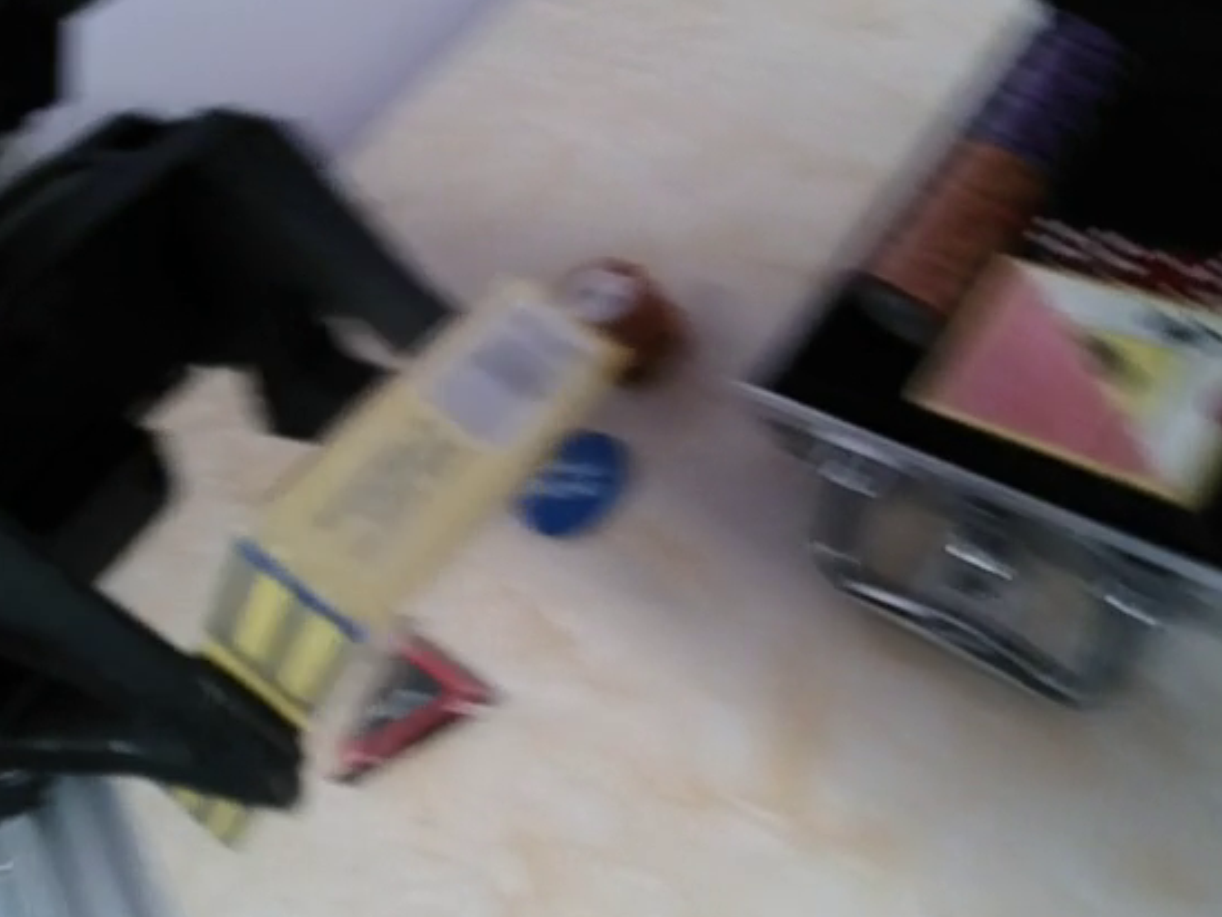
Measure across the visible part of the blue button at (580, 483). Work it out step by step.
Physical size ~ 4.7 cm
Edge pixels: (540, 533), (616, 439)
Apparent size = sqrt((616 - 540)**2 + (533 - 439)**2) = 121 px
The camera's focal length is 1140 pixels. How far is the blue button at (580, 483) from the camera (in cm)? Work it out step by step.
Depth = focal length * physical size / apparent size = 1140 * 4.7 / 121 = 44.3 cm
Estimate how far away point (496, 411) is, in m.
0.153
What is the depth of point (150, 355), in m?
0.208
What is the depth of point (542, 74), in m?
0.677
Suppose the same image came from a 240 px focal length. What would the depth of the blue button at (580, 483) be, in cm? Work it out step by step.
Depth = focal length * physical size / apparent size = 240 * 4.7 / 121 = 9.3 cm
